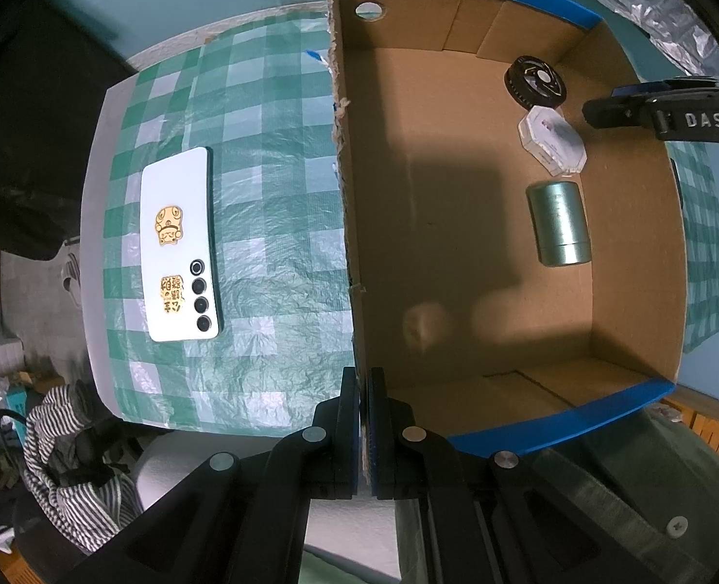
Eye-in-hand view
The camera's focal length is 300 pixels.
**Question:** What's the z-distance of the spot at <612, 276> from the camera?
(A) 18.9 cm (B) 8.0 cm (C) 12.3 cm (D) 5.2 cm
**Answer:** (A) 18.9 cm

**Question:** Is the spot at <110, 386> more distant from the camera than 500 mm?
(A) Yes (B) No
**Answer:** (B) No

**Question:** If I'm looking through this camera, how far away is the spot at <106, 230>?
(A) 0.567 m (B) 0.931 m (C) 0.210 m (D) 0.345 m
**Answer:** (C) 0.210 m

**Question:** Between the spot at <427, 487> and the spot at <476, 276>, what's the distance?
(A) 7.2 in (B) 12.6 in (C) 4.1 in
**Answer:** (A) 7.2 in

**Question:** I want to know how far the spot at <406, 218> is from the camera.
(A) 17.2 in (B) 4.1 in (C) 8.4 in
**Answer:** (C) 8.4 in

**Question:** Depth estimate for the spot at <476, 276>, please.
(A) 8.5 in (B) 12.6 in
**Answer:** (A) 8.5 in

